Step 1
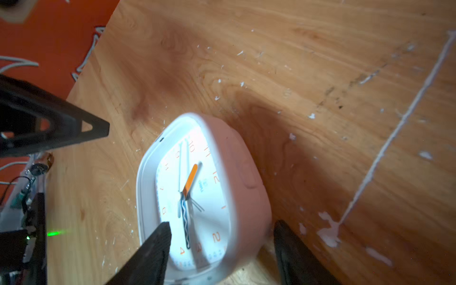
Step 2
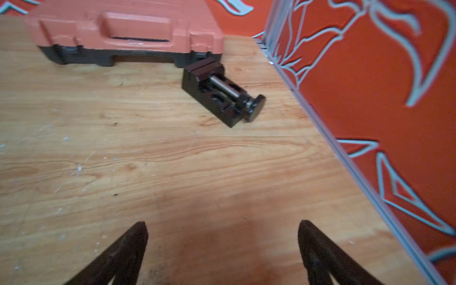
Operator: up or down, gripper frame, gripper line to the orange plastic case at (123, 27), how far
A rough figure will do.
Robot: Up by 0.12 meters
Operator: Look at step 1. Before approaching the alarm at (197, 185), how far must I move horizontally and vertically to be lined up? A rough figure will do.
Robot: Left by 0.02 meters; up by 0.00 meters
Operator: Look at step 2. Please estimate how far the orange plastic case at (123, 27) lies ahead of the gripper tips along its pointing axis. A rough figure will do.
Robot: 0.25 meters
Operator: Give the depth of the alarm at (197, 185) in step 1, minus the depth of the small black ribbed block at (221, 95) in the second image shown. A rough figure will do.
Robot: -0.12 meters
